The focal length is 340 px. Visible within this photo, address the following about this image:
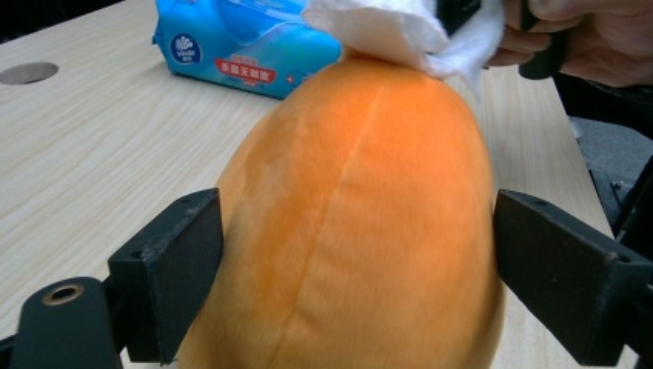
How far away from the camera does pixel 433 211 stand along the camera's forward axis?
79 millimetres

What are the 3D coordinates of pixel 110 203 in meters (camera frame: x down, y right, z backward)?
(0.012, -0.139, -0.213)

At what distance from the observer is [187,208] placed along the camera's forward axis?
78mm

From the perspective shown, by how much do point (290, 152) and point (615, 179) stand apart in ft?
5.202

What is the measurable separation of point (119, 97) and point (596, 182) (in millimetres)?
1504

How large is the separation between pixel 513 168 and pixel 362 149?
229mm

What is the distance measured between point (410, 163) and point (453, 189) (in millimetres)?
13

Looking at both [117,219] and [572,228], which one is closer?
[572,228]

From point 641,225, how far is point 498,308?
1.421ft

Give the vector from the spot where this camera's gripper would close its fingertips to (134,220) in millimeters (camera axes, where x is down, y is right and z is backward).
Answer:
(15, -128, -92)

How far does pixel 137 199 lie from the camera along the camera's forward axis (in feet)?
0.713

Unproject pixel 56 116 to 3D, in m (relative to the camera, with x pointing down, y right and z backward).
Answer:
(-0.058, -0.227, -0.278)

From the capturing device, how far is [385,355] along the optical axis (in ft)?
0.228

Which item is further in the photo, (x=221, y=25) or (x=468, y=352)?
(x=221, y=25)

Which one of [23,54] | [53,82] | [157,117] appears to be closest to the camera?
[157,117]

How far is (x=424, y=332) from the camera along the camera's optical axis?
0.235ft

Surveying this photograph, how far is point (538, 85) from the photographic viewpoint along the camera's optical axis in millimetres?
368

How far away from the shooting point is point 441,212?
0.260 ft

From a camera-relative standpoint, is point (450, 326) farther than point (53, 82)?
No

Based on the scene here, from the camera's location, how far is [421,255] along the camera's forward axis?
0.075 m

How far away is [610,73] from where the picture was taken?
196 mm

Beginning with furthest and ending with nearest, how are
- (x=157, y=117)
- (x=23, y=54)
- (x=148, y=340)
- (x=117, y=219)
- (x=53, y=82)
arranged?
1. (x=23, y=54)
2. (x=53, y=82)
3. (x=157, y=117)
4. (x=117, y=219)
5. (x=148, y=340)

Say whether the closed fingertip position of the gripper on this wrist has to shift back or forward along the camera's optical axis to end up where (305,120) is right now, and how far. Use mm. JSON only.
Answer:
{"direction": "back", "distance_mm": 27}

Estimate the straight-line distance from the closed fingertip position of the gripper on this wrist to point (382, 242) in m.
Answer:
0.039

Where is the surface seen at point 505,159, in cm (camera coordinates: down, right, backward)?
(-2.1, 14.6, -27.0)

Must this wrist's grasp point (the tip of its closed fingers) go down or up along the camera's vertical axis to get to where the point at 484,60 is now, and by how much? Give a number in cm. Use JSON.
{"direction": "up", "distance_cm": 5.6}

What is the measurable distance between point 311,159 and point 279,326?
39 millimetres
